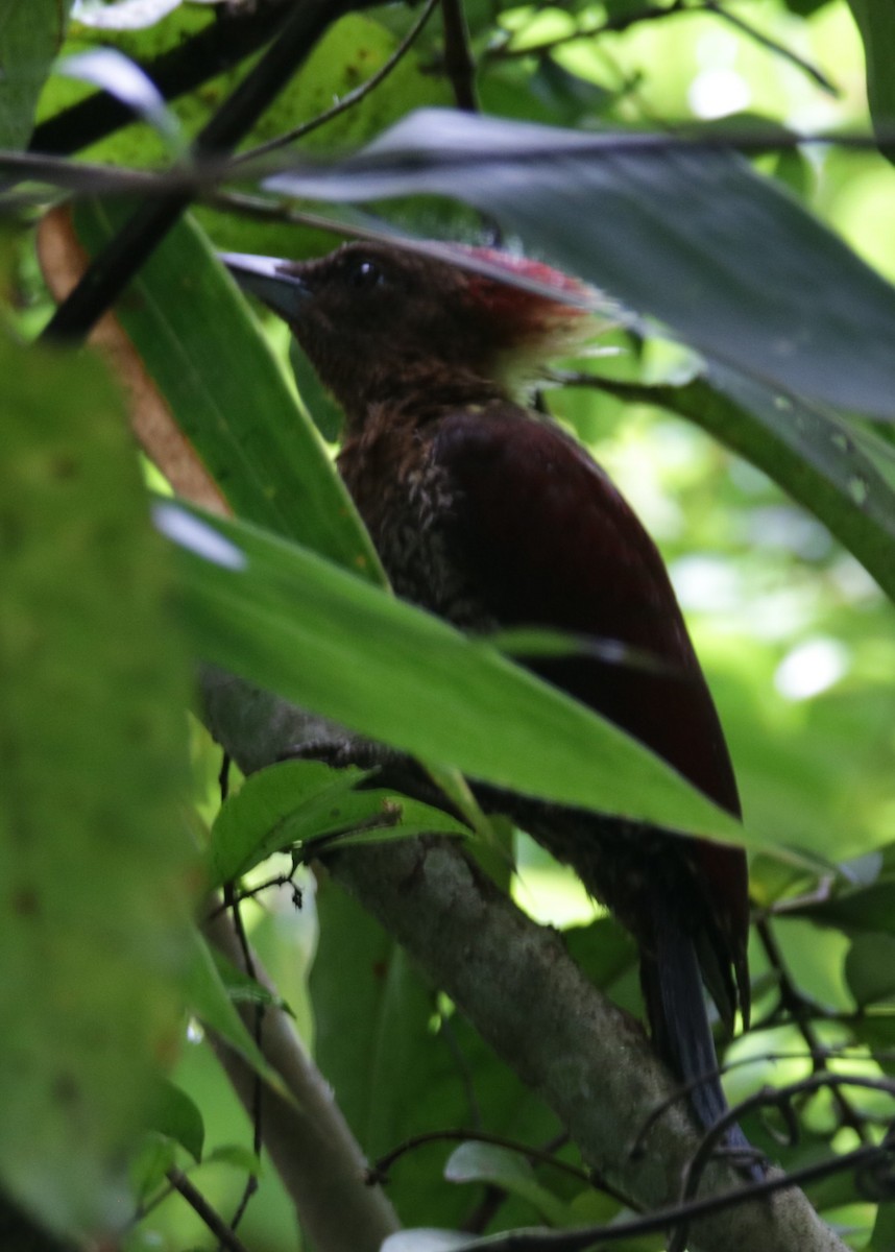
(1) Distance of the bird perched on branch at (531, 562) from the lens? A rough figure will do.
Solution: About 470 mm.
